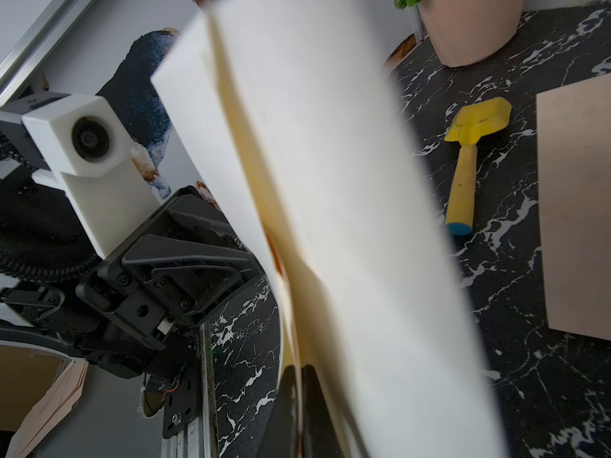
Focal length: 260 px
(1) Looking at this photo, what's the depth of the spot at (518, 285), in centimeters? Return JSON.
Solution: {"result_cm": 23.0}
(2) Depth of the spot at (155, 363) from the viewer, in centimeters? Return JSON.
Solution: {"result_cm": 36.4}
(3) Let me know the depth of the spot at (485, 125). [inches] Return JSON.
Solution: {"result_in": 12.0}
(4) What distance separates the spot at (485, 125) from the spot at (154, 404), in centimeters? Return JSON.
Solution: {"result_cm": 59.6}
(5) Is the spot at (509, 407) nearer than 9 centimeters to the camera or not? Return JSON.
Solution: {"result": false}
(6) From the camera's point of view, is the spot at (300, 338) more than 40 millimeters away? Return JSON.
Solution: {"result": true}
